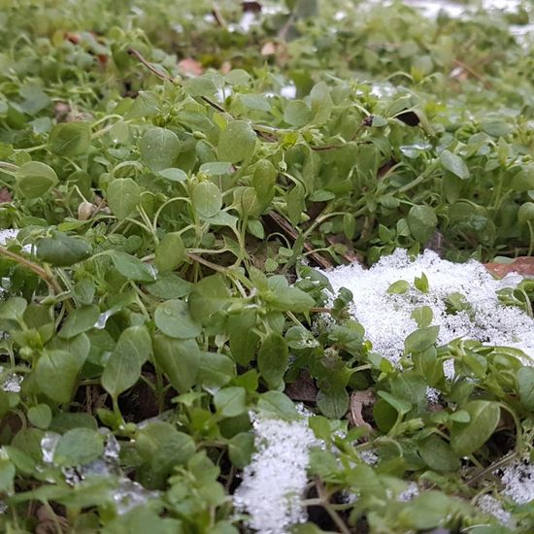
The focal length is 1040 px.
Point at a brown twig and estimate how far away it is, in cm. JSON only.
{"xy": [169, 77], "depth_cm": 33.6}
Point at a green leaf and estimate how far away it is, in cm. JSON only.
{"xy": [126, 360], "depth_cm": 23.3}
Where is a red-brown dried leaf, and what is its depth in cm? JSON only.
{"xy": [302, 388], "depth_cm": 26.5}
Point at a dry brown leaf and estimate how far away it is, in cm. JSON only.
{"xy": [359, 406], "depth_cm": 26.0}
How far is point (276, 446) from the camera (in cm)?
23.4
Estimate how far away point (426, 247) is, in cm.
31.9
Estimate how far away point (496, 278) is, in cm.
29.6
